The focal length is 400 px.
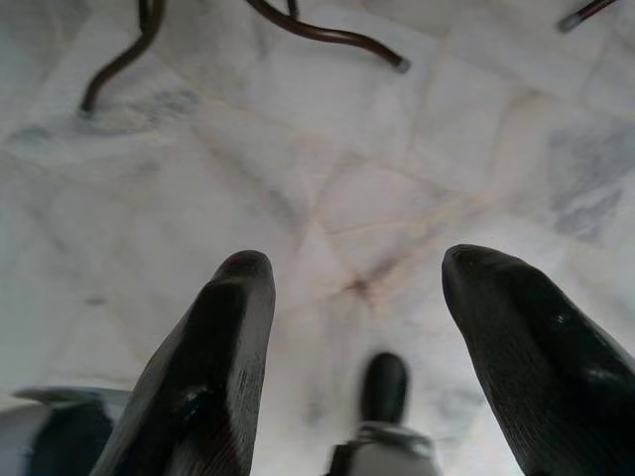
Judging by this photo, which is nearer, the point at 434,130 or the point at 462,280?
the point at 462,280

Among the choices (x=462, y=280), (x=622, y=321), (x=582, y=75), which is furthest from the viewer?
(x=582, y=75)

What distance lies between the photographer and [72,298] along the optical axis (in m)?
0.772

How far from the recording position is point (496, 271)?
79 mm

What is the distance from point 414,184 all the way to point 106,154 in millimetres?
624

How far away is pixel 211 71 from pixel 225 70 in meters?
0.030

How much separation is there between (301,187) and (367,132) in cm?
16.8

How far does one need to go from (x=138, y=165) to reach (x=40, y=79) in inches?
12.04

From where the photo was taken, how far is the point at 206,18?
86.0 centimetres

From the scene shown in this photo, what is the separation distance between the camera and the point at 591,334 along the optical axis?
0.197 ft

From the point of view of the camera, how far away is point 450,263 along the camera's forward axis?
0.330ft

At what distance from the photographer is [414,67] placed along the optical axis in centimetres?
80.2

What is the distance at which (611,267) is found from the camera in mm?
649

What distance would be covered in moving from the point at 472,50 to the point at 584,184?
34.9 cm

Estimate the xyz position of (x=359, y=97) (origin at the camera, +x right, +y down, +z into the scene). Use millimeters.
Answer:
(85, -267, 788)

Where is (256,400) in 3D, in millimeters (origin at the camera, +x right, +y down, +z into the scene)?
(-12, 33, 77)

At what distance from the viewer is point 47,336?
75.7 cm

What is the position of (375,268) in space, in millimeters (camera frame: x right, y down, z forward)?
(100, 62, 677)

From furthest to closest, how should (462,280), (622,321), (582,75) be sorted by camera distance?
(582,75) → (622,321) → (462,280)

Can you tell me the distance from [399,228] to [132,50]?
1.861 feet

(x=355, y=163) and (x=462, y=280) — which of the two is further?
(x=355, y=163)

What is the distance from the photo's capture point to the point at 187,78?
83.3 cm

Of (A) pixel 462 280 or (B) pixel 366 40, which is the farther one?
(B) pixel 366 40
